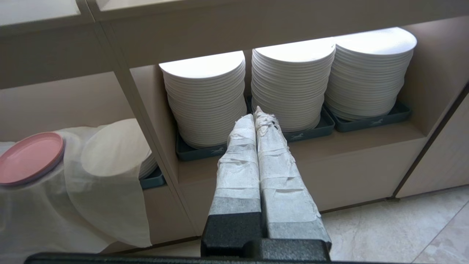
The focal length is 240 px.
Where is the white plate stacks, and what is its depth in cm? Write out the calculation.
Pixel: (293, 84)
Edge pixels: (251, 85), (327, 85)
Apparent size = 327 - 251 = 76 px
True size ≈ 22.9 cm
Depth = focal length * true size / apparent size = 240 * 22.9 / 76 = 72.3 cm
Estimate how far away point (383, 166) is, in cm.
85.2
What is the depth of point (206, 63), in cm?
62.7
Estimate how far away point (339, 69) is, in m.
0.721
